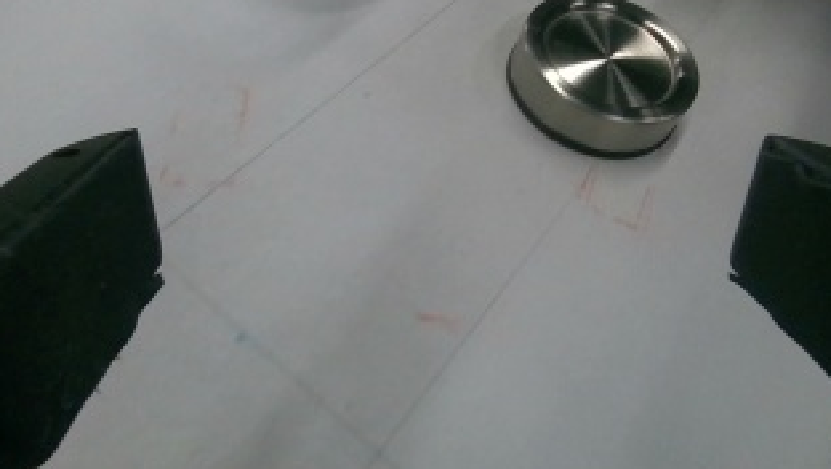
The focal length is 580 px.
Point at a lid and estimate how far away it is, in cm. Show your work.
Pixel: (603, 73)
Opposite edges: (524, 35), (683, 115)
Span in the image = sqrt((683 - 524)^2 + (115 - 35)^2) = 178 px
Physical span: about 6.6 cm
Depth = focal length * physical span / span in the image = 580 * 6.6 / 178 = 21.5 cm
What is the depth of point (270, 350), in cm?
16.2
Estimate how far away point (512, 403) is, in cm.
16.4
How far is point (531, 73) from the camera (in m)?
0.216
